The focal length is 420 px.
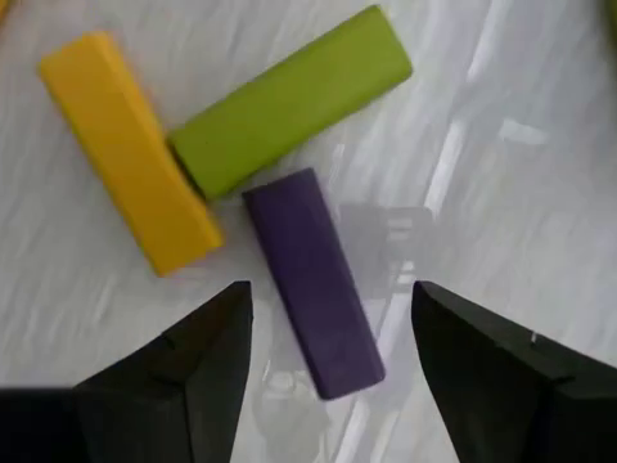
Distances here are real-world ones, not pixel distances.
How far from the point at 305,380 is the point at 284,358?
0.45 inches

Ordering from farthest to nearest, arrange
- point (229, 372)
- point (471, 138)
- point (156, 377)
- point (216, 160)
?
point (471, 138)
point (216, 160)
point (229, 372)
point (156, 377)

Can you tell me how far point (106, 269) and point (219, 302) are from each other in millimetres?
77

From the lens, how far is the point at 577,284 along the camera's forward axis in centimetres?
16.0

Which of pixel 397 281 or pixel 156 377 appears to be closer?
pixel 156 377

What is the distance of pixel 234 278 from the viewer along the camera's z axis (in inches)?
5.87

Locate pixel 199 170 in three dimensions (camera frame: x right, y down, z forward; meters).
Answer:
(-0.034, -0.019, 0.128)

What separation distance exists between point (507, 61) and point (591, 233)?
0.229 feet

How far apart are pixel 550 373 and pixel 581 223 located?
11.6cm

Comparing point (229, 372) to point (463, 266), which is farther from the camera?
point (463, 266)

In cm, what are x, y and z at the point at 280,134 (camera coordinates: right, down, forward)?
(-0.9, -3.0, 12.9)

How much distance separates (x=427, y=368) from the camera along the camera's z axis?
0.098m

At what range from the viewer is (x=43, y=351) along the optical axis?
0.148 m

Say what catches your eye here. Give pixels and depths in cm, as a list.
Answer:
- yellow block (127, 147): 12.6 cm
- green block (288, 95): 12.8 cm
- purple block (314, 283): 13.6 cm

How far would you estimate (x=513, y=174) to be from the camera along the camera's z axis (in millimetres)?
153

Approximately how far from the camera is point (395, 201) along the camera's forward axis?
15.1cm

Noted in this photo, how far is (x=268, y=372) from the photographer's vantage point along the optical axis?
0.507 feet

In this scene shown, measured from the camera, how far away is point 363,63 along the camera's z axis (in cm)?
12.9
